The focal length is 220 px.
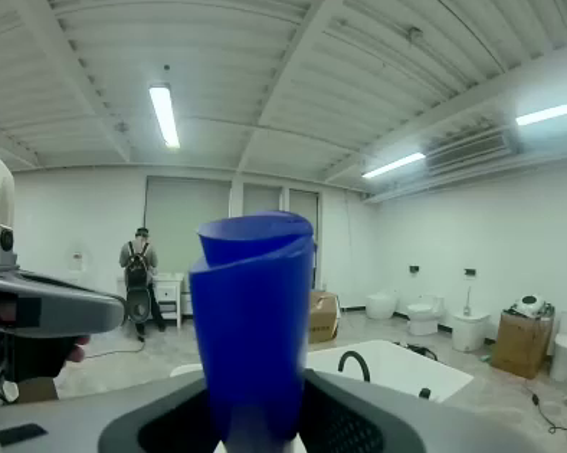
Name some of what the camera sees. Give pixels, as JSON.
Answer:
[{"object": "blue bottle", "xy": [253, 334]}]

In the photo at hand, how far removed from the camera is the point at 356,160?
3640 mm

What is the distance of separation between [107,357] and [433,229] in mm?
5490

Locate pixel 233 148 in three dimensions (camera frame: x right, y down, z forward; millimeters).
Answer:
(-823, -1338, 3650)

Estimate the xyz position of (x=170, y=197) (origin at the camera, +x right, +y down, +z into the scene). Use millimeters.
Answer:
(-2110, -597, 3857)

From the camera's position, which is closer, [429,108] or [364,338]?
[429,108]

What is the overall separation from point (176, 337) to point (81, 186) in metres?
3.375

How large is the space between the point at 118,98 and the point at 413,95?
3251 mm

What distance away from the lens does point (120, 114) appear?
2.290 meters

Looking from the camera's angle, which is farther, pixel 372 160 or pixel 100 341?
pixel 372 160

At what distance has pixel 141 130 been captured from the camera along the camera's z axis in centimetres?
275.8

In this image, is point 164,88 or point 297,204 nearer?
point 164,88

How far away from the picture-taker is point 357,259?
4.927m

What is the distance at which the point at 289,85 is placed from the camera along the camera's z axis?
2203 mm

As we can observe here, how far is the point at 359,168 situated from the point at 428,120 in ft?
6.362

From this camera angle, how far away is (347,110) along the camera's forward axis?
2580 mm

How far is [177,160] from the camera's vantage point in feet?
12.042

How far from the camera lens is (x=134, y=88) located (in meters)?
1.923
